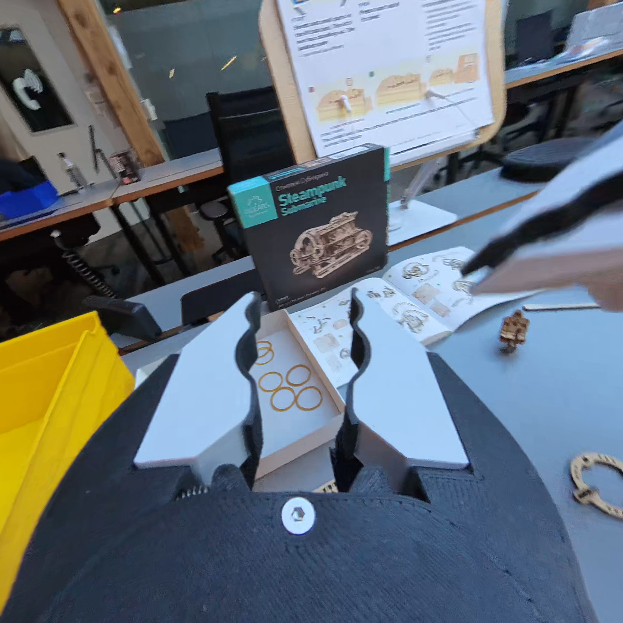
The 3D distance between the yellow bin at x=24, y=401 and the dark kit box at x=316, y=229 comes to 39.4 cm.
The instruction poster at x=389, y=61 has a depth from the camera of 38.8 cm.
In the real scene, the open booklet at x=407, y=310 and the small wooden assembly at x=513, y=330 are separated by 10.7 cm, point to point.
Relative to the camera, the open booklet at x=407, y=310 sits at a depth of 34.9 cm.
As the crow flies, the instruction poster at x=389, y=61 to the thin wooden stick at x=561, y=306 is 37.6 cm.
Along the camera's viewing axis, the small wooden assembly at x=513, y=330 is 28.7 cm out.
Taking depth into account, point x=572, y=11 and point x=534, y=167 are 611.7 cm apart.
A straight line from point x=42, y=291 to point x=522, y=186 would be 330.6 cm long.
